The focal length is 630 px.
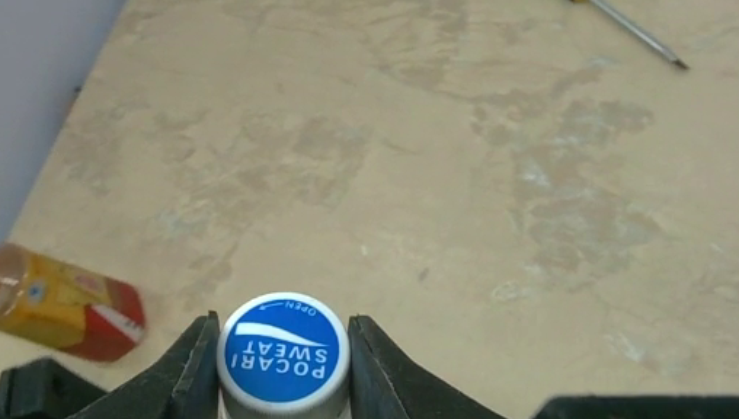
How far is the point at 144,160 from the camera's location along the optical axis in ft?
2.075

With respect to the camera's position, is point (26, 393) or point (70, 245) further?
point (70, 245)

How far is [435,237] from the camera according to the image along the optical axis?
488 millimetres

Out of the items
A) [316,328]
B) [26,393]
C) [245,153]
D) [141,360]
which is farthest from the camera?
[245,153]

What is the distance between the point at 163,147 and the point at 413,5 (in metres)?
0.285

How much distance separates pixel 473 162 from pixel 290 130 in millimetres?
174

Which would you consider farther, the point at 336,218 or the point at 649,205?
the point at 336,218

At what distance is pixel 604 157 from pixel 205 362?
410 millimetres

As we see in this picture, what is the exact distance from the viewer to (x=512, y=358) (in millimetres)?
436

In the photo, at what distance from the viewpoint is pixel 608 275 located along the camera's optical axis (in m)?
0.435

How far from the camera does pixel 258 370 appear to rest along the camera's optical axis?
124 mm

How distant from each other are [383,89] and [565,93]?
0.150 metres

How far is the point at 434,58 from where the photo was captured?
55.0 centimetres

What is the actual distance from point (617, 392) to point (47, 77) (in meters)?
0.660

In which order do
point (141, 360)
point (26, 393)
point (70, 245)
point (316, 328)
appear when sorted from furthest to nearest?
point (70, 245) > point (141, 360) > point (26, 393) > point (316, 328)

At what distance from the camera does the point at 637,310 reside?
421 mm

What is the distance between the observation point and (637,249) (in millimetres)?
436

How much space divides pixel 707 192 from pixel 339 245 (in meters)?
0.258

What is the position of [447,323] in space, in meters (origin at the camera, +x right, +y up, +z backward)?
(0.053, -0.080, -0.460)

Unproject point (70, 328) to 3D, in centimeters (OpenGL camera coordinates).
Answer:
(-23.6, -9.4, -47.7)

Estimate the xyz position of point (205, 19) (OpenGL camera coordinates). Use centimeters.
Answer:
(-18.3, 21.2, -68.1)

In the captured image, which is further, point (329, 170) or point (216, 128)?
point (216, 128)

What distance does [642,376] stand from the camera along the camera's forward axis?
0.407m
